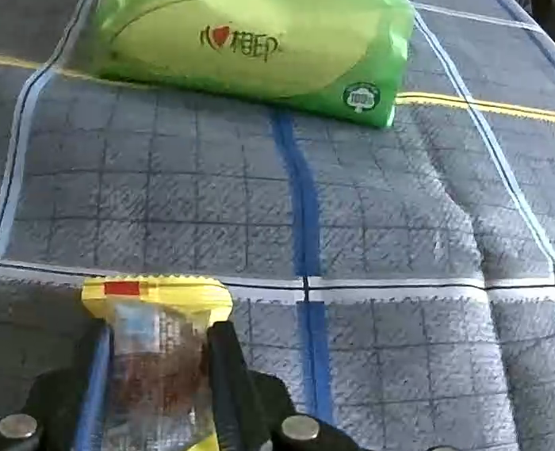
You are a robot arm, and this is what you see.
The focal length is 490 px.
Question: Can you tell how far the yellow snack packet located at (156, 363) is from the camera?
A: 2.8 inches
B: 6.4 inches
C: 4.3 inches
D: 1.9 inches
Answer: C

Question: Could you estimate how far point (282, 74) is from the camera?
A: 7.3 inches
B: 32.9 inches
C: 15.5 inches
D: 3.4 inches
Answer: A

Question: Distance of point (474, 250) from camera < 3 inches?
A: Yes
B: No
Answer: B

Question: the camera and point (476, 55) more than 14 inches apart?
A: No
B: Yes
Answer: A

